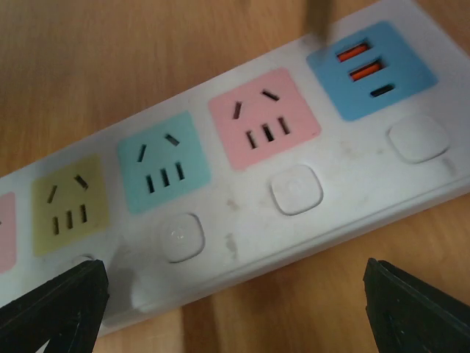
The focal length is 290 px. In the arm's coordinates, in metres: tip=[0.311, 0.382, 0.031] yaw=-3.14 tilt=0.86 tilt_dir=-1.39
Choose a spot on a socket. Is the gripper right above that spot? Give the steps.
Socket: at (263, 118)
Spot straight below the gripper: (234, 276)
Gap right in the picture ~ 0.012 m
Gap up in the picture ~ 0.055 m
Picture right, in the arm's axes = (cos(yaw), sin(yaw)) = (cos(-3.14), sin(-3.14)) = (-1.000, -0.002)
Picture up, in the arm's axes = (-sin(yaw), cos(yaw)) = (0.002, -1.000)
Move = gap right * picture right + gap up * picture up = 0.012 * (-1.000, -0.002) + 0.055 * (0.002, -1.000) = (-0.012, -0.055) m
Goal = tip + move = (0.311, 0.382) + (-0.012, -0.055) = (0.299, 0.327) m
Length of the move = sqrt((-0.012)**2 + (-0.055)**2) = 0.056 m
Lined up (within 0.02 m)? 0.056 >= 0.02, so no
